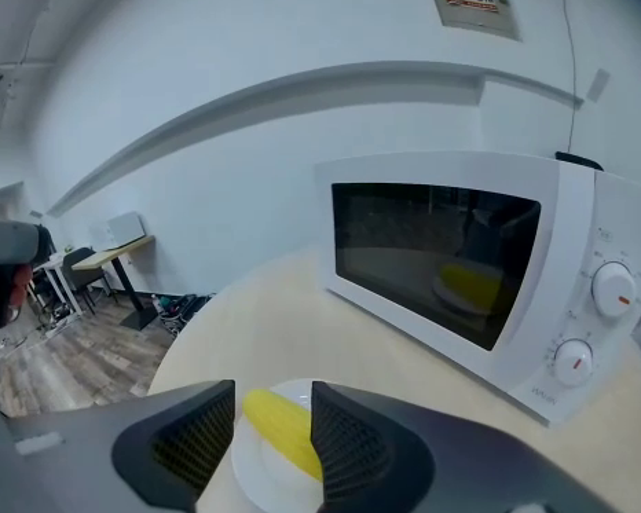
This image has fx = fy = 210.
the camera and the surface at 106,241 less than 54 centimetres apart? No.
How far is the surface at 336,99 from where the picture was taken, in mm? 990 millimetres.
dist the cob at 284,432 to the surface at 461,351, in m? 0.231 metres.
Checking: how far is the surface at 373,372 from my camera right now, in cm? 25.4 centimetres.
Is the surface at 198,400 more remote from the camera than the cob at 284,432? No.
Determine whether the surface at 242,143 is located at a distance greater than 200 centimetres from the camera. No.
